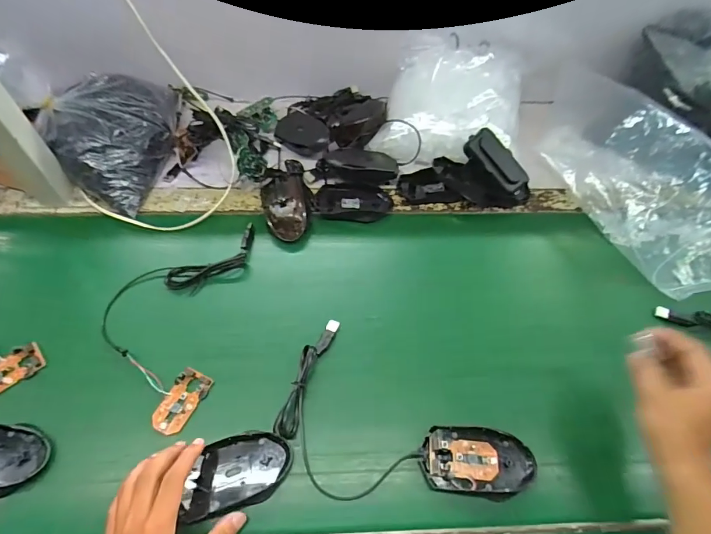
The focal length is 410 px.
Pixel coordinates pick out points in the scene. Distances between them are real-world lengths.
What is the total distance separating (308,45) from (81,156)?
459 mm

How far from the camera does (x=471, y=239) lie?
0.70m

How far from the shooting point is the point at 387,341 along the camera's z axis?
76.1 centimetres

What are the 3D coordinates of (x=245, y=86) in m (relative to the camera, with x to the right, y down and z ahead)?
(-0.209, -0.342, 0.778)

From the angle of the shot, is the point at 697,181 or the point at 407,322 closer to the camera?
the point at 697,181

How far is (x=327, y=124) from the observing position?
692 millimetres

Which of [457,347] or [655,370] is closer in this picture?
[655,370]

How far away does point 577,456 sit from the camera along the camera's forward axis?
512 millimetres

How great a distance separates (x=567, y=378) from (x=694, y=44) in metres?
0.52

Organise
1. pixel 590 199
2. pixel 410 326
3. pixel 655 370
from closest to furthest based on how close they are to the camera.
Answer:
pixel 655 370 → pixel 590 199 → pixel 410 326

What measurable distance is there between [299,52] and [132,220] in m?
0.46

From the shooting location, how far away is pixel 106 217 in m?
0.59

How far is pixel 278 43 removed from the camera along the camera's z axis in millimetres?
780

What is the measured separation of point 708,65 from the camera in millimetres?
582

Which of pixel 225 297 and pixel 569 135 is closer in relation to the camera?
pixel 225 297

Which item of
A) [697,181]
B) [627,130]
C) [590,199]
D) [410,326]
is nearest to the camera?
[697,181]

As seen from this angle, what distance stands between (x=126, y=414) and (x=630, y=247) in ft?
2.44

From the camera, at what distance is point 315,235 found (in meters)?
0.61

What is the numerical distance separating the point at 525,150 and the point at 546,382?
1.291 feet

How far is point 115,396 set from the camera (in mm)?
557

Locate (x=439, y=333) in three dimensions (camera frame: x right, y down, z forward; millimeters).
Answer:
(148, 118, 723)

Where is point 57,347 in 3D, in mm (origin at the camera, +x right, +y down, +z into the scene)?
(-396, 107, 545)

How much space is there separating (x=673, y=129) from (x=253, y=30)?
2.279 feet
